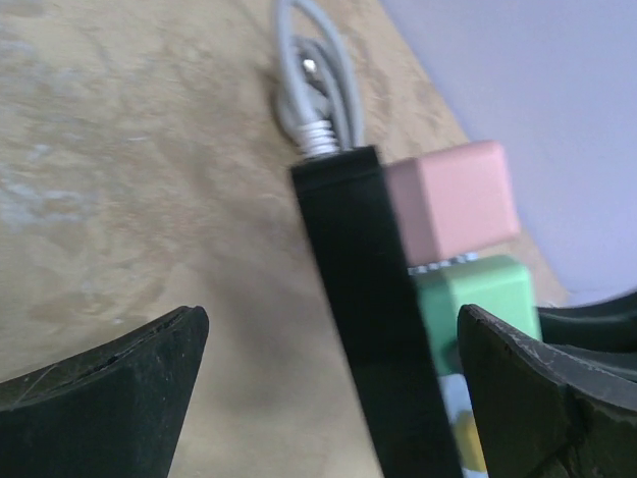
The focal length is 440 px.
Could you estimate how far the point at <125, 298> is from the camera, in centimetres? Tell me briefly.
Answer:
The point at <125, 298> has a depth from the camera of 18.9 centimetres.
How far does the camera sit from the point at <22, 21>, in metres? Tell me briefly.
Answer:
The z-distance from the camera to the point at <22, 21> is 0.178 metres.
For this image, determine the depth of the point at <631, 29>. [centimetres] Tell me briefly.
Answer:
From the viewpoint of this photo, the point at <631, 29> is 38.5 centimetres away.
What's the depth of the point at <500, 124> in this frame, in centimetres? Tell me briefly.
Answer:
From where the picture was taken, the point at <500, 124> is about 52.4 centimetres away.
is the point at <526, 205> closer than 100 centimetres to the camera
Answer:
yes
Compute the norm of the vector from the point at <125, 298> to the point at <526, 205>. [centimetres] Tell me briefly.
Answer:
Straight-line distance, the point at <125, 298> to the point at <526, 205>: 61.2 centimetres.
